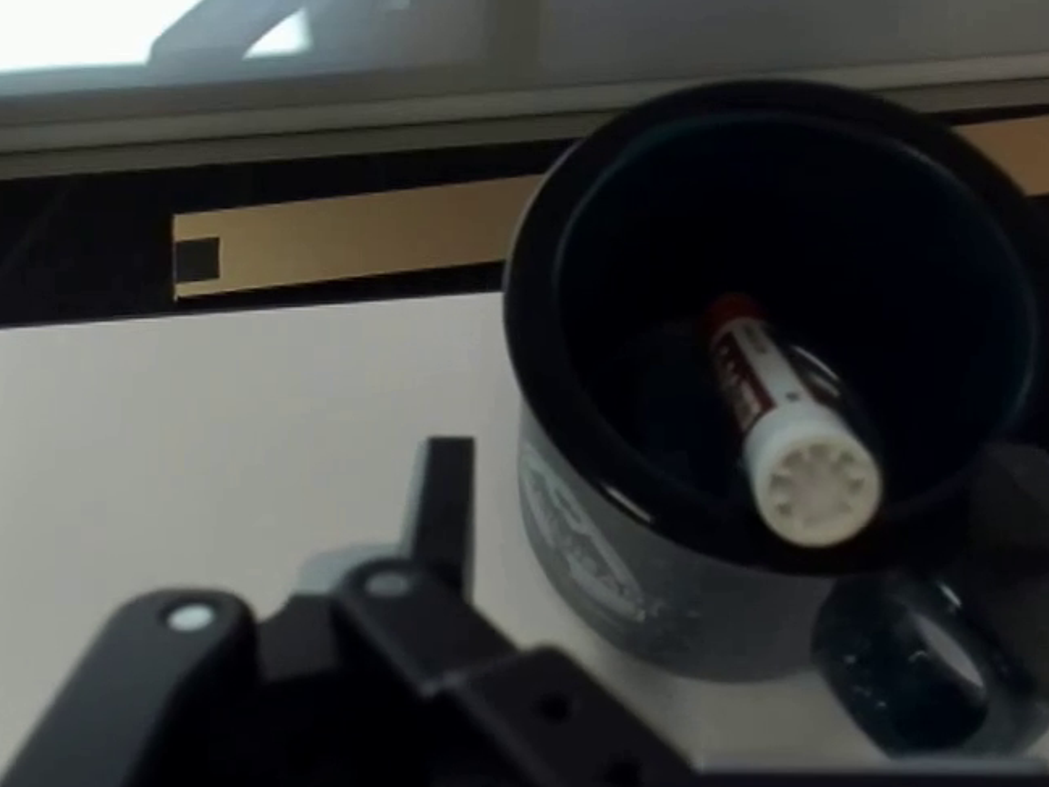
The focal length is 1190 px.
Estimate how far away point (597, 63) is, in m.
1.268
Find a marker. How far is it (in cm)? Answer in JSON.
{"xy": [813, 474], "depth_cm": 18.2}
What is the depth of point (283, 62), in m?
1.208
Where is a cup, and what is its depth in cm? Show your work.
Pixel: (792, 194)
Endpoints: (584, 619), (939, 122)
Apparent size = √((939 - 584)² + (619 - 122)²) = 611 px
True size ≈ 12.7 cm
Depth = focal length · true size / apparent size = 1190 · 12.7 / 611 = 24.7 cm
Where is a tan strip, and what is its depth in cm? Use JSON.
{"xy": [296, 243], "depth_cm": 122.3}
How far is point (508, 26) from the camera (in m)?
1.204
